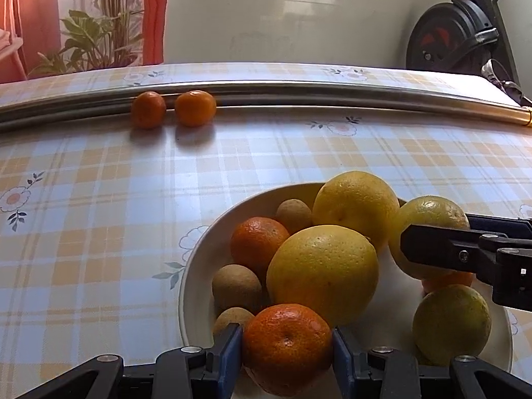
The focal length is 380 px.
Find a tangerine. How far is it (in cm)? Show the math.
Pixel: (286, 347)
Opposite edges: (252, 379), (319, 316)
Apparent size = sqrt((319 - 252)^2 + (379 - 316)^2) = 92 px
Physical size ≈ 3.3 cm
Distance = focal length * physical size / apparent size = 380 * 3.3 / 92 = 13.6 cm
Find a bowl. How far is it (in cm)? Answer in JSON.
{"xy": [190, 284], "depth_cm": 20.0}
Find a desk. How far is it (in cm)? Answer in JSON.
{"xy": [62, 229], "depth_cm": 24.5}
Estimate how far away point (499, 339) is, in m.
0.202
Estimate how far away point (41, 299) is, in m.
0.205
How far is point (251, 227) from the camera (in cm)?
22.2
